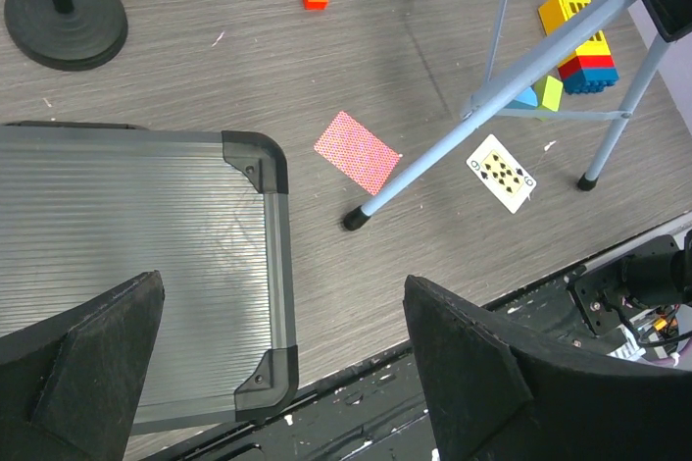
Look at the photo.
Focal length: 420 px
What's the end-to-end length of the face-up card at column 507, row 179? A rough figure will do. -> 9 cm.
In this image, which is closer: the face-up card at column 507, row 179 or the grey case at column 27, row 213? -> The grey case.
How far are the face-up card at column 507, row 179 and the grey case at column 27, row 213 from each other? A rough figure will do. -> 51 cm.
